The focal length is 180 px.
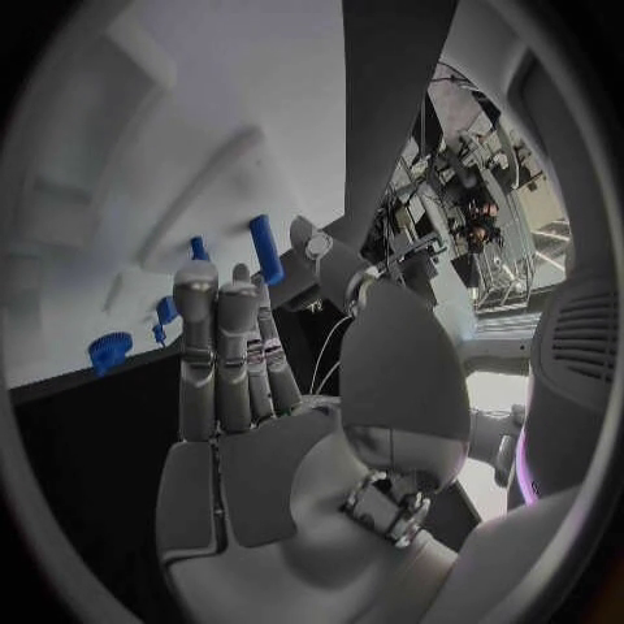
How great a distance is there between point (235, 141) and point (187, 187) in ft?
0.110

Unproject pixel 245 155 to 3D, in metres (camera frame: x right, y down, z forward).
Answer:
(-0.034, -0.069, 0.079)

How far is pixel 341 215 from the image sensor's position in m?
0.222

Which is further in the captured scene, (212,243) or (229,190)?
(212,243)

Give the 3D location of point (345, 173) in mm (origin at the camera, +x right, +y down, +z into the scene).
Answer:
(36, -103, 142)

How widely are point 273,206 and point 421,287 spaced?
136.8 centimetres

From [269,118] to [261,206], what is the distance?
6.1 centimetres

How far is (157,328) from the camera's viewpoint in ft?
0.531

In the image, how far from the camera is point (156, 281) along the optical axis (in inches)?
4.84

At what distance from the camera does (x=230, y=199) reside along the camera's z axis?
100 millimetres

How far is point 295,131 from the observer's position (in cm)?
8.3

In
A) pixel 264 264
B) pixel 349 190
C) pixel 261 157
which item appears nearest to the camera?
pixel 261 157

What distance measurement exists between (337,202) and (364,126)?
86 mm

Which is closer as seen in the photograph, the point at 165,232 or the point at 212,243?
the point at 165,232

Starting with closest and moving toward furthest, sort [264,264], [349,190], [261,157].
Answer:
1. [261,157]
2. [264,264]
3. [349,190]

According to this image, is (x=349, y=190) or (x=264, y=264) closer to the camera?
(x=264, y=264)

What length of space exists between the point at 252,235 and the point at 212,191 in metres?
0.049

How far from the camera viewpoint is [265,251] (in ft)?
0.417

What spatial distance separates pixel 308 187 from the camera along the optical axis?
0.139 m

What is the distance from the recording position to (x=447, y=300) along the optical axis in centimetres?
277.8

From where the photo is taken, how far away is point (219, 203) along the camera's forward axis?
0.316ft

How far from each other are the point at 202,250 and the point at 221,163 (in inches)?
2.01

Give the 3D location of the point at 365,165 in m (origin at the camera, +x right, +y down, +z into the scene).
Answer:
(0.060, -0.118, 0.148)
